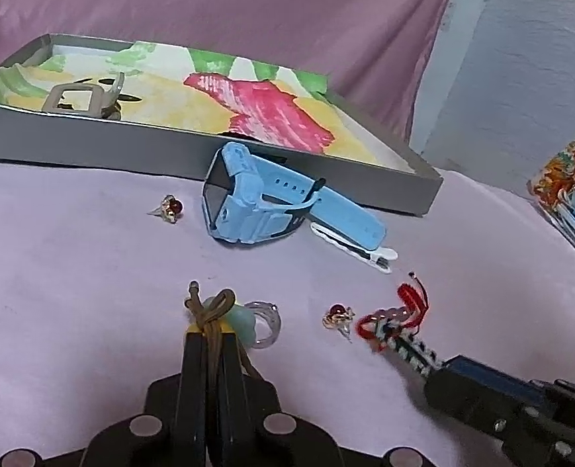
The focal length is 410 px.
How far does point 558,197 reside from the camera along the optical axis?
1008 mm

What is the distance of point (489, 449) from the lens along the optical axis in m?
0.160

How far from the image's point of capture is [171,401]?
0.279 ft

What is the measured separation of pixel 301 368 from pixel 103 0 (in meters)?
0.982

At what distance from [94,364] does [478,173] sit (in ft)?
4.734

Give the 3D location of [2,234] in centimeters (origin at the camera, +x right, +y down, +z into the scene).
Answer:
(-12.8, 0.0, 15.2)

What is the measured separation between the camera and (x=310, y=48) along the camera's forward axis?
107.7 centimetres

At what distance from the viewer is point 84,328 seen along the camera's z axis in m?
0.135

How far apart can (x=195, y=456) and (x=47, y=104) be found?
0.723ft

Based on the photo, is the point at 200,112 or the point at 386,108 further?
the point at 386,108

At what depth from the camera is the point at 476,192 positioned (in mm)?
489

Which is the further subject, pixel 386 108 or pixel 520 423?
pixel 386 108

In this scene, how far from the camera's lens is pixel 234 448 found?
71mm

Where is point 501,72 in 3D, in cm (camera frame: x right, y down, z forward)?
(78.3, -55.6, 122.0)

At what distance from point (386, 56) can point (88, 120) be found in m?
1.172

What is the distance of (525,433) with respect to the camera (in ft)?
0.377

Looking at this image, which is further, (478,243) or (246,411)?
(478,243)
